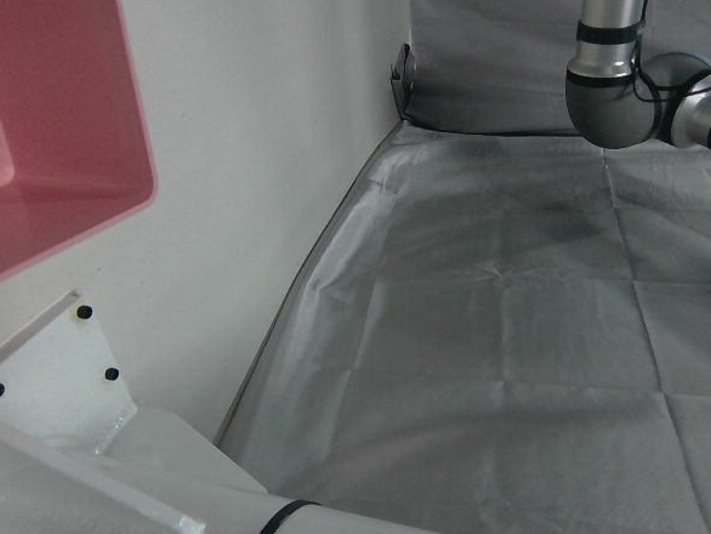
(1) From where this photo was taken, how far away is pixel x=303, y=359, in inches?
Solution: 28.6 in
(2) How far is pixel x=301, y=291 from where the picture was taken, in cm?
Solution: 79.0 cm
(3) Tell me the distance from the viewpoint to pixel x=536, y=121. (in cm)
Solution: 128.4 cm
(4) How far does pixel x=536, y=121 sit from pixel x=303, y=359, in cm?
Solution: 86.8 cm
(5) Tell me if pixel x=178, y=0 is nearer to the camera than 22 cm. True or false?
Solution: False
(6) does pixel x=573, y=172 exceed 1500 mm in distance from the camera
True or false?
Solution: False
